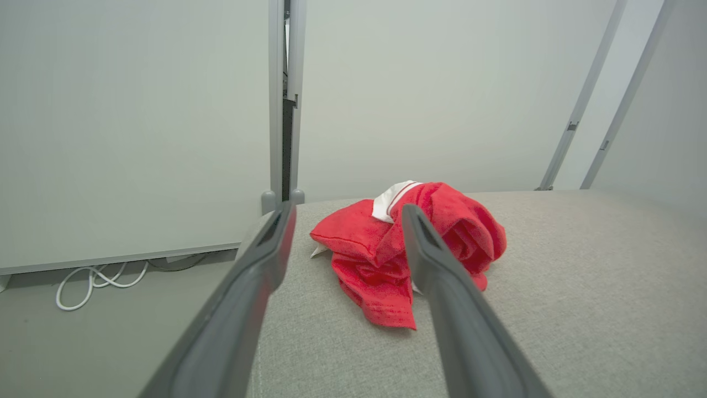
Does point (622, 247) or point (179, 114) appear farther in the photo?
point (179, 114)

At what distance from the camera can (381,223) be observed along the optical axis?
0.299m

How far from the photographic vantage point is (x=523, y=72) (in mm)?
814

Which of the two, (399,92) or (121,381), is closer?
(121,381)

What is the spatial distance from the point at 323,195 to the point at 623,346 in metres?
0.672

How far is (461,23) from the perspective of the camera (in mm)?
684

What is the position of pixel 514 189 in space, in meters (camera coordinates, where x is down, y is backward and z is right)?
(-0.032, -1.061, 0.645)

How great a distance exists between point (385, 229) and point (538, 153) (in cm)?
100.5

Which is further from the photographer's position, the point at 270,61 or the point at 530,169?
the point at 530,169

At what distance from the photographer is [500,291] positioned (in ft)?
0.987

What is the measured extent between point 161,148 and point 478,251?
66.5cm

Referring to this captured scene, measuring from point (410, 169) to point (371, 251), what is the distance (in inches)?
24.35

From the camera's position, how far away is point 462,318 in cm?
6.4

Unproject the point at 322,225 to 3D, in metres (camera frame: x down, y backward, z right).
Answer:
(0.035, -0.336, -0.036)

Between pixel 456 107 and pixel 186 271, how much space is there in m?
0.918

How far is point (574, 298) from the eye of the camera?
0.989ft

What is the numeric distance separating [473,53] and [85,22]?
866 mm

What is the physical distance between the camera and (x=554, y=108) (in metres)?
0.928

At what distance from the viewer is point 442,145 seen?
0.849 metres

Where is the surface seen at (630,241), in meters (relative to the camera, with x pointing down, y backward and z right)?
(0.073, -0.434, 0.469)

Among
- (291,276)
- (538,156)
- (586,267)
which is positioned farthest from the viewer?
(538,156)

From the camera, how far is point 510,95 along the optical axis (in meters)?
0.840

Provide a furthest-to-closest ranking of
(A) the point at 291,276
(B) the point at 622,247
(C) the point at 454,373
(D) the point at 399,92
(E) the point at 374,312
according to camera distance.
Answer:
1. (D) the point at 399,92
2. (B) the point at 622,247
3. (A) the point at 291,276
4. (E) the point at 374,312
5. (C) the point at 454,373
